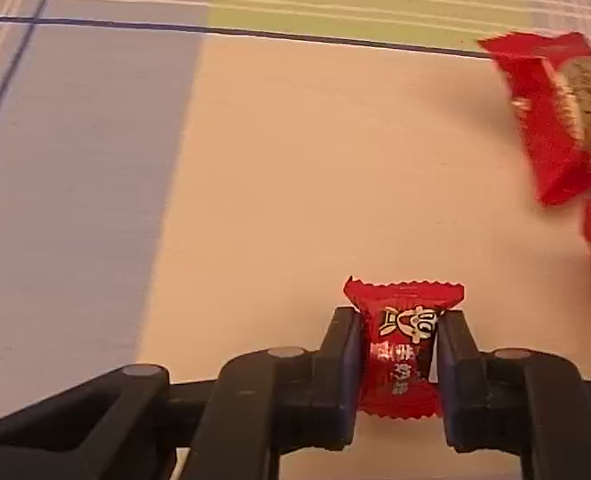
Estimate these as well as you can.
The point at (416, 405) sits 0.14 m from the camera.
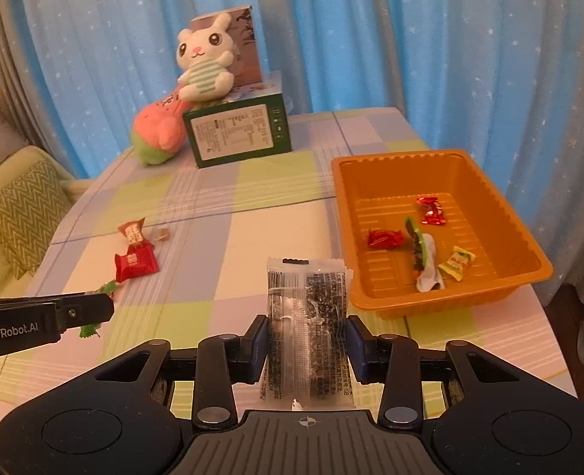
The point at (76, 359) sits 0.33 m from the camera.
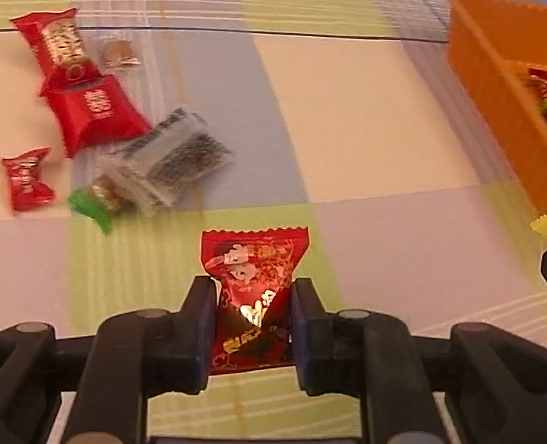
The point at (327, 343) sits 0.11 m from the camera.
